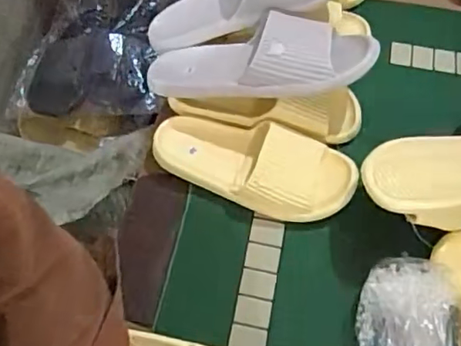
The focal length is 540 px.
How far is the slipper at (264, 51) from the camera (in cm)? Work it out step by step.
Edge pixels: (150, 64), (378, 59)
Actual size across the line of sight ≈ 28.7 cm
Size in pixels = √((378 − 150)² + (64 − 59)²) = 228 px
Distance = focal length × actual size / size in pixels = 540 × 28.7 / 228 = 68.0 cm
